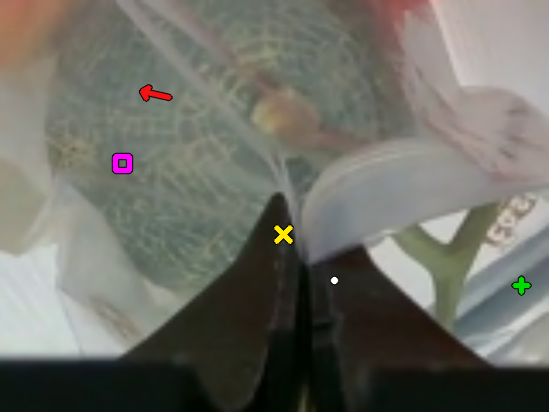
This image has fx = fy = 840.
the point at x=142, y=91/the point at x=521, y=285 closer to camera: point at x=142, y=91
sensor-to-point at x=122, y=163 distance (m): 0.250
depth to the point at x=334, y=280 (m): 0.101
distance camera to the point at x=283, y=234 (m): 0.121
